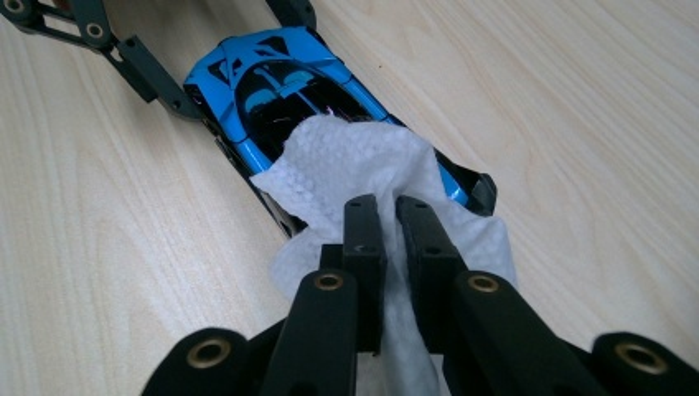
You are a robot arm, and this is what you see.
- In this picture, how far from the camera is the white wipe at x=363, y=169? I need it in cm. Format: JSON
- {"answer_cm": 9.1}
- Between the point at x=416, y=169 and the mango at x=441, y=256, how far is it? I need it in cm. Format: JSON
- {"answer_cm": null}
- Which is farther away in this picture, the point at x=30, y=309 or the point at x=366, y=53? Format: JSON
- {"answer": "point at x=366, y=53"}
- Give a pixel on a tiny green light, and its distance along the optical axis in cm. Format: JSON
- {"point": null, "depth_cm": null}
